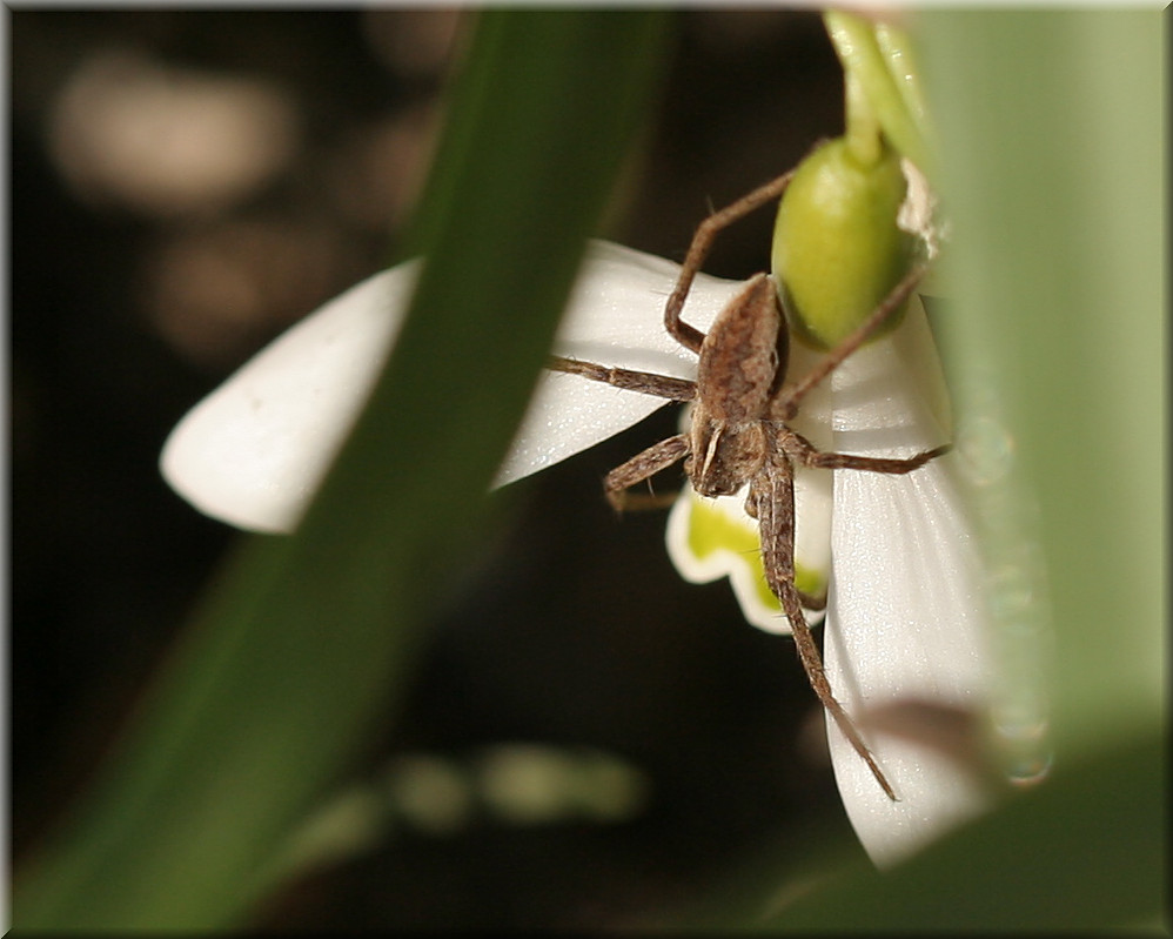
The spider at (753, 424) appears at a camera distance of 76 millimetres.
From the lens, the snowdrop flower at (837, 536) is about 74 millimetres away.
